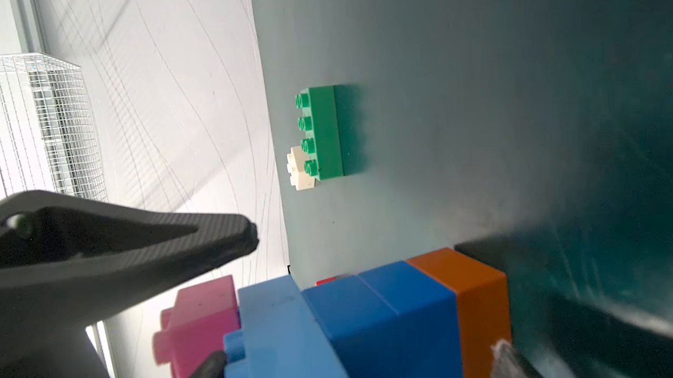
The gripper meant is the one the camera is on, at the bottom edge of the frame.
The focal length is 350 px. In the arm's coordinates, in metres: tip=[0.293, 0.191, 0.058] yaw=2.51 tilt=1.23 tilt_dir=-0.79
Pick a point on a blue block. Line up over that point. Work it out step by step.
Blue block: at (361, 326)
Spot straight below the gripper: (392, 361)
Gap right in the picture ≈ 0.000 m
Gap up in the picture ≈ 0.014 m
Picture right, in the arm's axes = (cos(yaw), sin(yaw)) = (cos(2.51), sin(2.51)) = (-0.807, 0.590)
Picture up, in the arm's axes = (-sin(yaw), cos(yaw)) = (-0.590, -0.807)
Move = gap right * picture right + gap up * picture up = 0.000 * (-0.807, 0.590) + 0.014 * (-0.590, -0.807) = (-0.008, -0.011) m
New position = tip + move = (0.293, 0.191) + (-0.008, -0.011) = (0.285, 0.180) m
Distance to move = sqrt((-0.008)^2 + (-0.011)^2) = 0.014 m
Lined up before moving (within 0.02 m)? 0.014 < 0.02, so yes
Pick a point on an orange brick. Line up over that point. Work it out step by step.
Orange brick: at (477, 283)
Spot straight below the gripper: (392, 361)
Gap right in the picture ≈ -0.003 m
Gap up in the picture ≈ 0.015 m
Picture right, in the arm's axes = (cos(yaw), sin(yaw)) = (cos(2.51), sin(2.51)) = (-0.807, 0.590)
Picture up, in the arm's axes = (-sin(yaw), cos(yaw)) = (-0.590, -0.807)
Move = gap right * picture right + gap up * picture up = -0.003 * (-0.807, 0.590) + 0.015 * (-0.590, -0.807) = (-0.006, -0.014) m
New position = tip + move = (0.293, 0.191) + (-0.006, -0.014) = (0.287, 0.177) m
Distance to move = sqrt((-0.006)^2 + (-0.014)^2) = 0.015 m
Lined up before moving (within 0.02 m)? 0.015 < 0.02, so yes
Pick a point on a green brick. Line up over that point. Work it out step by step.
Green brick: at (315, 101)
Spot straight below the gripper: (392, 361)
Gap right in the picture ≈ -0.178 m
Gap up in the picture ≈ 0.043 m
Picture right, in the arm's axes = (cos(yaw), sin(yaw)) = (cos(2.51), sin(2.51)) = (-0.807, 0.590)
Picture up, in the arm's axes = (-sin(yaw), cos(yaw)) = (-0.590, -0.807)
Move = gap right * picture right + gap up * picture up = -0.178 * (-0.807, 0.590) + 0.043 * (-0.590, -0.807) = (0.118, -0.140) m
New position = tip + move = (0.293, 0.191) + (0.118, -0.140) = (0.411, 0.051) m
Distance to move = sqrt(0.118^2 + (-0.140)^2) = 0.183 m
Lined up before moving (within 0.02 m)? 0.183 >= 0.02, so no
